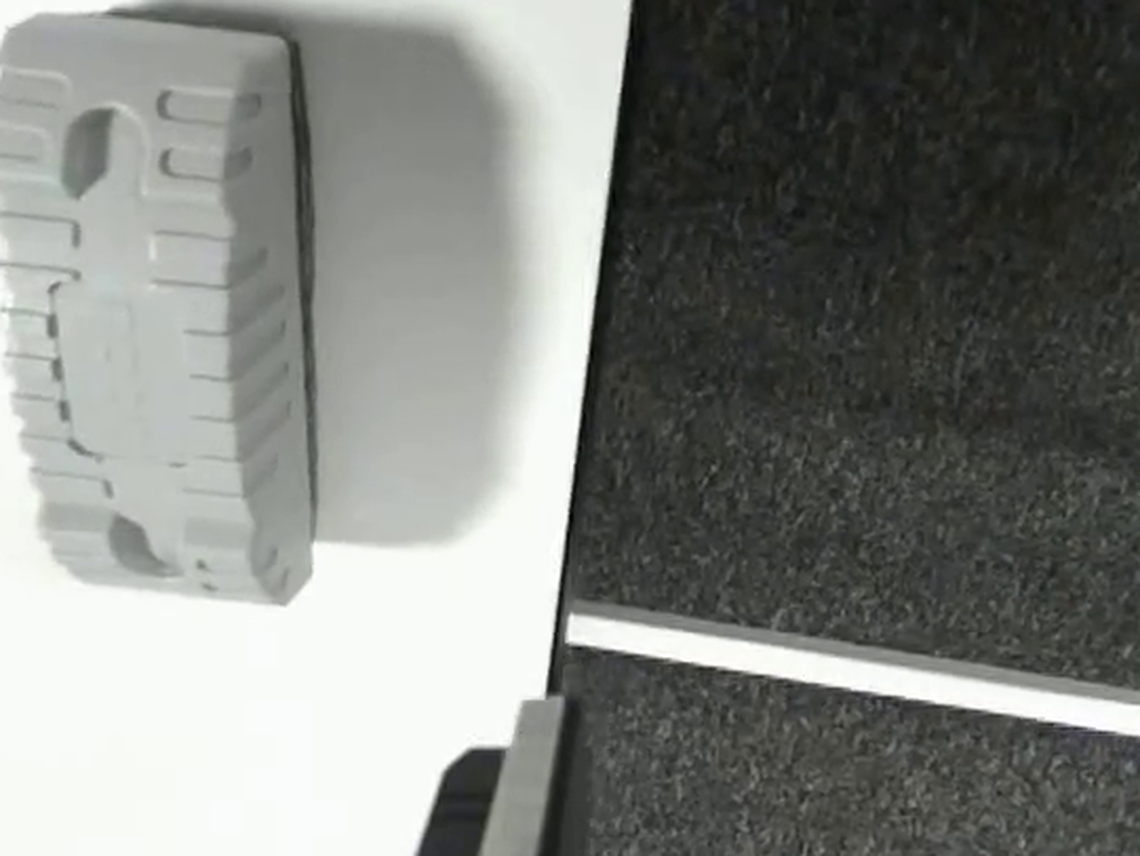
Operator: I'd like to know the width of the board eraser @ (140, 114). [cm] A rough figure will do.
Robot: Somewhere near 6 centimetres.
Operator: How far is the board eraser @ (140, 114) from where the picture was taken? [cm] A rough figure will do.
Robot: Close to 30 centimetres.
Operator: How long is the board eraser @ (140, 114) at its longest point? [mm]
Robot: I make the board eraser @ (140, 114) about 126 millimetres.
